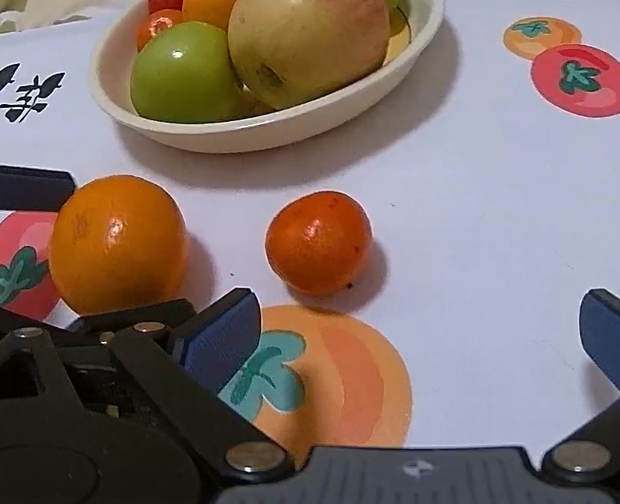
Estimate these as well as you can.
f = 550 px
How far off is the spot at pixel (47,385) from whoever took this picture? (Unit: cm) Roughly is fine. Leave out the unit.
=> 8
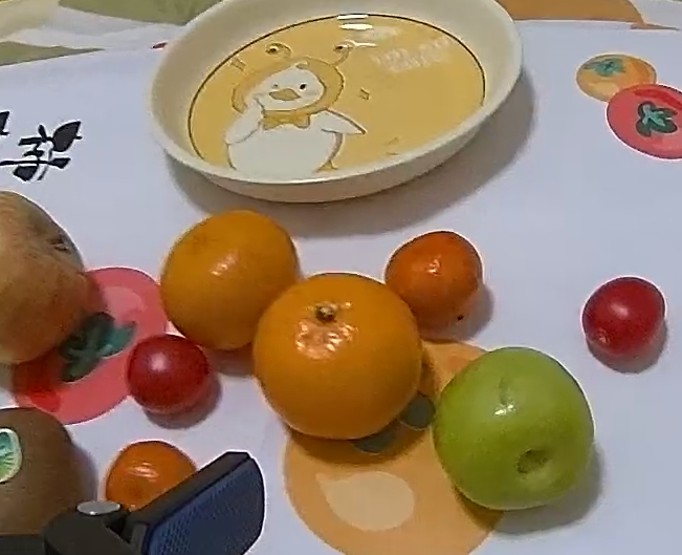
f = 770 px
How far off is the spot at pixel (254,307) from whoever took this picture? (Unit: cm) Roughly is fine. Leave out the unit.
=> 29
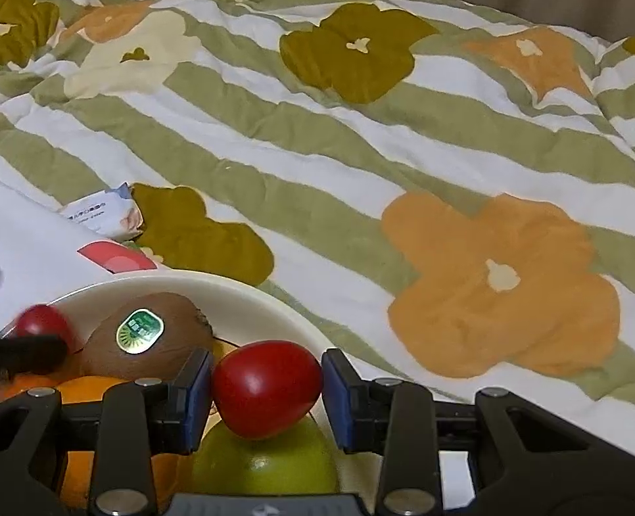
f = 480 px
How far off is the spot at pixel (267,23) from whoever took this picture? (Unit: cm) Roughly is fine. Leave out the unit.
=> 82
